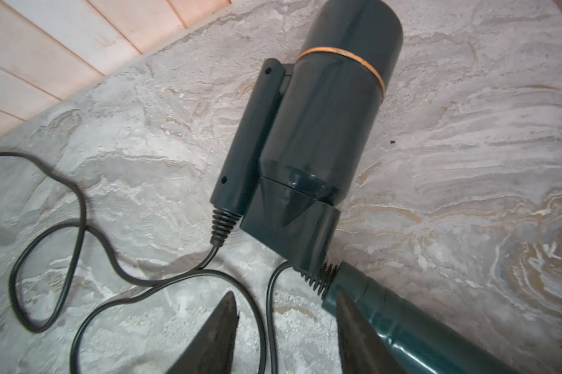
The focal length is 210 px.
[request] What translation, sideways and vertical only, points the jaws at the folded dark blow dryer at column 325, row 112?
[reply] right by 0.021 m, up by 0.068 m
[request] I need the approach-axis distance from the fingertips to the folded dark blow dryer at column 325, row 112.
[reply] about 0.065 m
